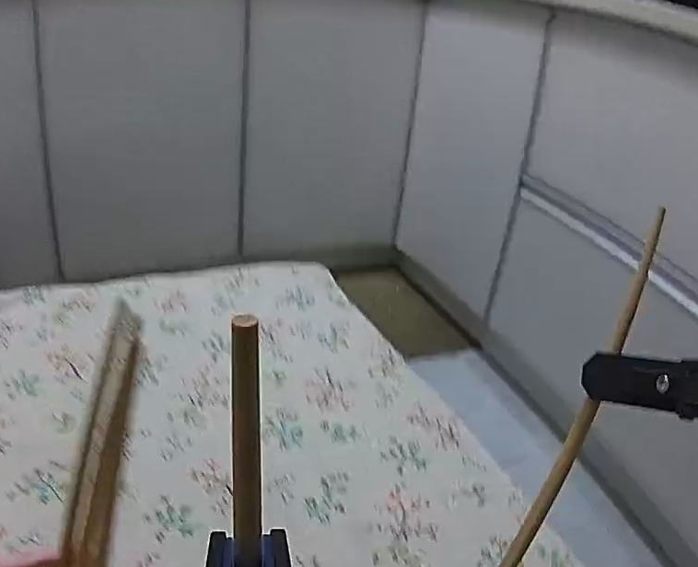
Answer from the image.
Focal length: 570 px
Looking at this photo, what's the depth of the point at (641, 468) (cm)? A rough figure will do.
Approx. 81 cm
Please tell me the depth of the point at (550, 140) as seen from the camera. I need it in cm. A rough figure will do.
Approx. 95 cm
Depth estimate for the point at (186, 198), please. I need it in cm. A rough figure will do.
Approx. 117 cm
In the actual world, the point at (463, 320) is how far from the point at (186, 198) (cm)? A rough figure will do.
Approx. 66 cm
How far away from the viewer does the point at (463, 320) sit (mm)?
Approx. 1259 mm
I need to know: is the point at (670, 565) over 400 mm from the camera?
Yep
